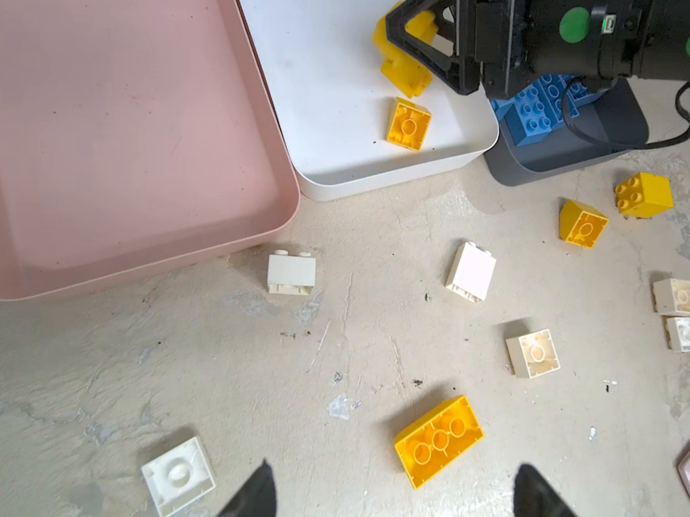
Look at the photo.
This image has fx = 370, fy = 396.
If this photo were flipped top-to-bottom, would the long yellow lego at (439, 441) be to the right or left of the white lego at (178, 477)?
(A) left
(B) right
B
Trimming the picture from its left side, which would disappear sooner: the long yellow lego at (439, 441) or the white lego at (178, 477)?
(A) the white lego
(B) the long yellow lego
A
